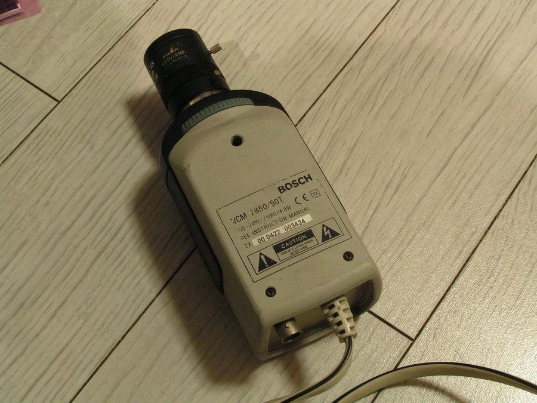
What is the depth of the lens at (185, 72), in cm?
45.5
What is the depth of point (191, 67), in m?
0.438
